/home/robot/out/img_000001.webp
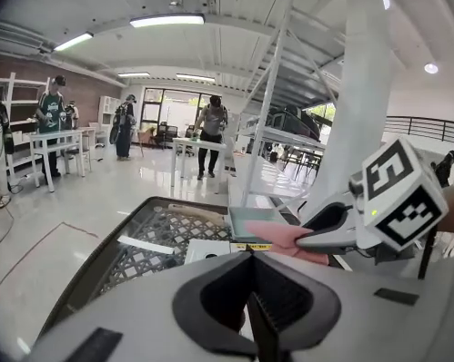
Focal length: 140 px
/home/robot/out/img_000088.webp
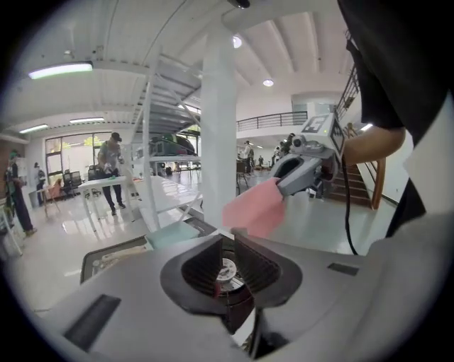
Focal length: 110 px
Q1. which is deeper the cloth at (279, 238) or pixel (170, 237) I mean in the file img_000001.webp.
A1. Pixel (170, 237) is further away.

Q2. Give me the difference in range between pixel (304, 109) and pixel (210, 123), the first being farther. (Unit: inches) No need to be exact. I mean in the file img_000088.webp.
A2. It's 137 in farther away.

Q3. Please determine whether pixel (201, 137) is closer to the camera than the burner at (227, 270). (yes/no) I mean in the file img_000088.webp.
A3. no

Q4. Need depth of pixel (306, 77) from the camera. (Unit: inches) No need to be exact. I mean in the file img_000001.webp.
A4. Looks like 26 in.

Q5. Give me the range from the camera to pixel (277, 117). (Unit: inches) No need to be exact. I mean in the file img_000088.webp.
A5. 202 in from the camera.

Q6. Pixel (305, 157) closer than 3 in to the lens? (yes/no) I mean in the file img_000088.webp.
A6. no

